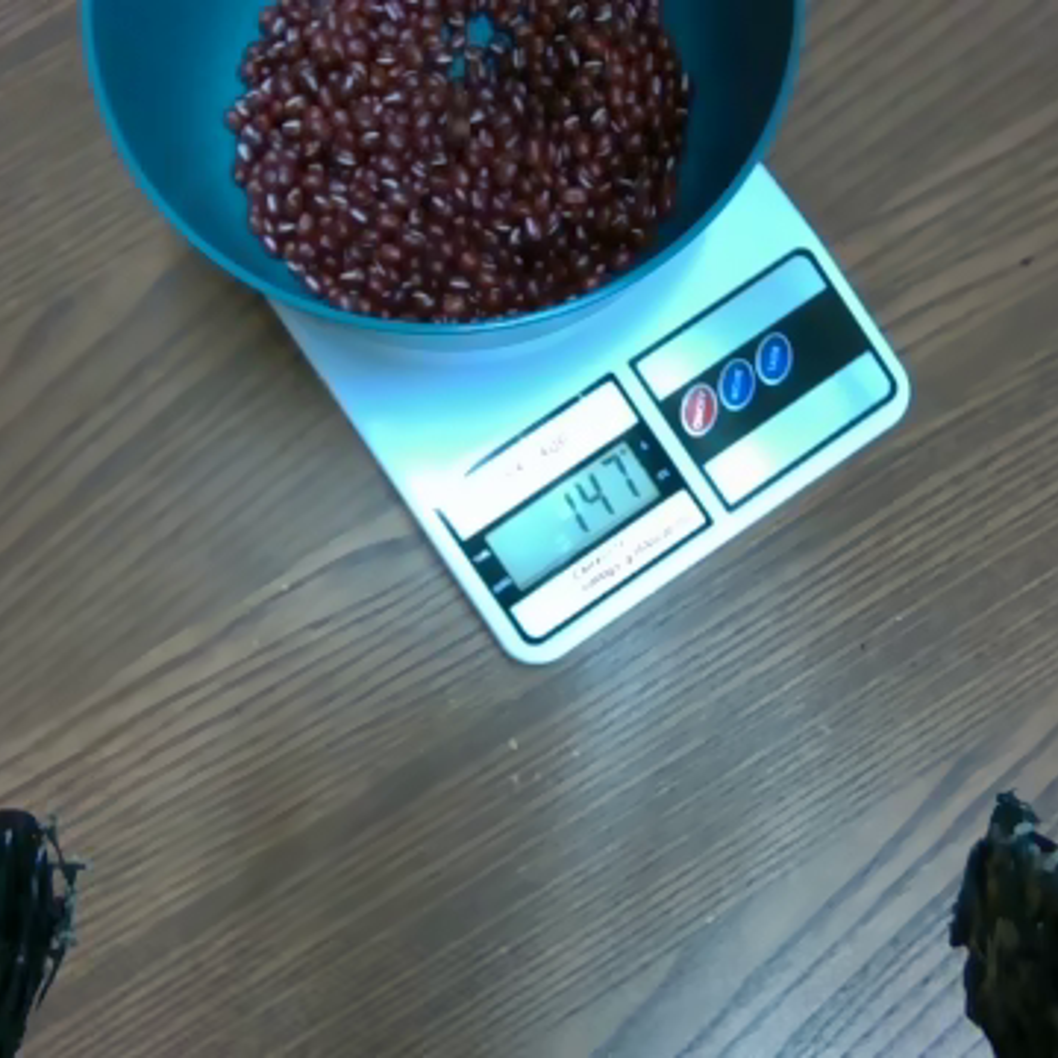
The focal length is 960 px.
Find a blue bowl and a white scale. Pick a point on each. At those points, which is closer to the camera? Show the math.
Blue bowl: pixel (168, 45), depth: about 24.6 cm
White scale: pixel (592, 445), depth: about 29.0 cm
Depths: 24.6 < 29.0
Closer: blue bowl
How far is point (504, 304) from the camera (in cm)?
26.0
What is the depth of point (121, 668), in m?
0.30
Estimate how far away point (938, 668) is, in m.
0.30
